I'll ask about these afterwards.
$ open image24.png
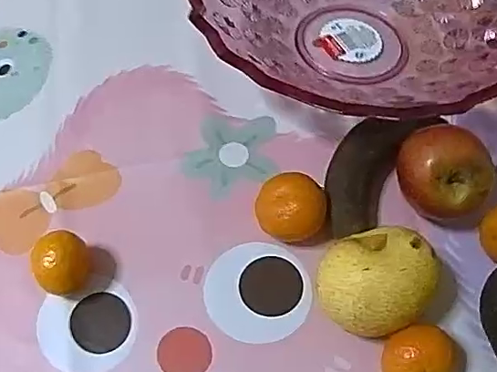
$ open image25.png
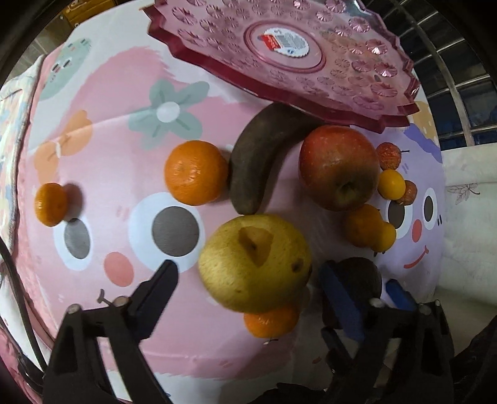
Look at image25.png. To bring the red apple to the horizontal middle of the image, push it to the left.
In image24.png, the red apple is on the right.
